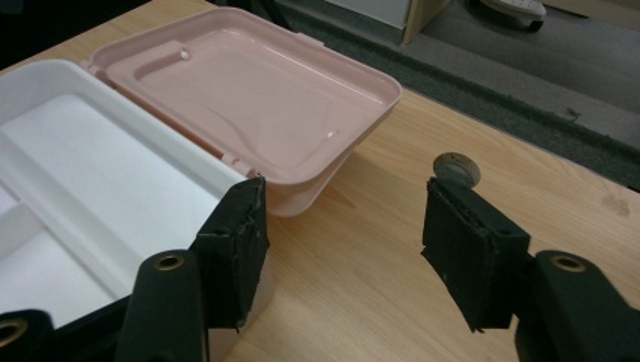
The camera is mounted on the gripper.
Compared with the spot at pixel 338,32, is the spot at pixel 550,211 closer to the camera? yep
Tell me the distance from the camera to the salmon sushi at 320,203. can't see any salmon sushi
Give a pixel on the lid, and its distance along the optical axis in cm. 249,91, 28.2 cm
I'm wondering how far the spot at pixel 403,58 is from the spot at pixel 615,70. 88.2 cm
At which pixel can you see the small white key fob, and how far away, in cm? small white key fob not found
